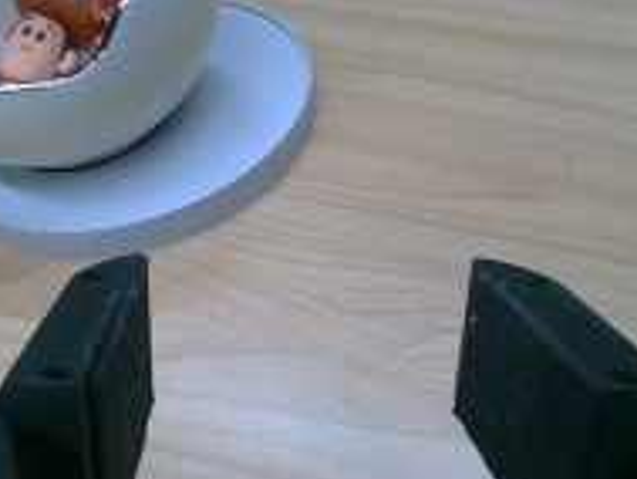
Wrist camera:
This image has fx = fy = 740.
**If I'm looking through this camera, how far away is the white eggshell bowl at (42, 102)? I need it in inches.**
9.4 inches.

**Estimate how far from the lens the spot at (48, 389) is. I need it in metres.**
0.070 metres.

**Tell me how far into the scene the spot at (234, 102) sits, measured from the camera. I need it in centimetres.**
31.3 centimetres.

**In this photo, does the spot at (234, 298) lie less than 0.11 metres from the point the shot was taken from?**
Nope.

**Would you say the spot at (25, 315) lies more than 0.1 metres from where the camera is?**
Yep.

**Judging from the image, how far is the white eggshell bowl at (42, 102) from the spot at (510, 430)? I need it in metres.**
0.199 metres.

